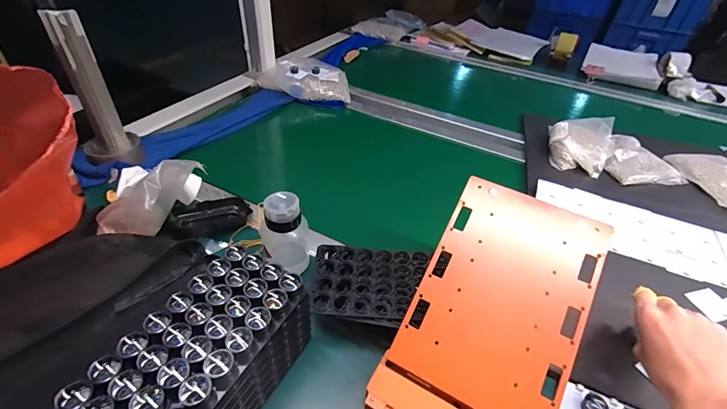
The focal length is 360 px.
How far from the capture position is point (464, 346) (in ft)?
1.19

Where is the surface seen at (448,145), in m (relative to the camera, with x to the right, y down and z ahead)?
(0.198, -0.138, 0.836)

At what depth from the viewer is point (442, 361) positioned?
0.36 m

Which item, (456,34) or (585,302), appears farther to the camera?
(456,34)

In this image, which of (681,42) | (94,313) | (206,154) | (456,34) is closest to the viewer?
(94,313)

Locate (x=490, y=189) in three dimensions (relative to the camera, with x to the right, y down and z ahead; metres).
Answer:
(0.151, -0.018, 0.424)

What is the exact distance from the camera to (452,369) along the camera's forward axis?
1.165ft

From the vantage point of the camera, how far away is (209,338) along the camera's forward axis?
303mm

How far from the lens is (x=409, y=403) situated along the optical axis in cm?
35.2

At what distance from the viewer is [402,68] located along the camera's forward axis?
1.26 m

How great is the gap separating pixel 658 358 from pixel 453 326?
0.19m

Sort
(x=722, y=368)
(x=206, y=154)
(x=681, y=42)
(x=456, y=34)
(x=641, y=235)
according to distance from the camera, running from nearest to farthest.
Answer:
(x=722, y=368) → (x=641, y=235) → (x=206, y=154) → (x=456, y=34) → (x=681, y=42)

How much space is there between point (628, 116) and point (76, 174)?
4.665 ft

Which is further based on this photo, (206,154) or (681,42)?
(681,42)

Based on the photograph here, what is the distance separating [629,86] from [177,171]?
126.5 centimetres

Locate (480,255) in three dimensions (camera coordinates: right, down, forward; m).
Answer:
(0.130, 0.057, 0.396)

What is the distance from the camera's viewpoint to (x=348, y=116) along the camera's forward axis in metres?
0.90

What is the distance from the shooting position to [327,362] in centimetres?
41.7

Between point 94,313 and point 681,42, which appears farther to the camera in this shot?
point 681,42

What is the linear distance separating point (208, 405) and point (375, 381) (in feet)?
0.53

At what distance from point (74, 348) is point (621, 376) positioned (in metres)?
0.61

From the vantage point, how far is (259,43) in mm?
1002

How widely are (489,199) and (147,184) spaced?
0.41 metres
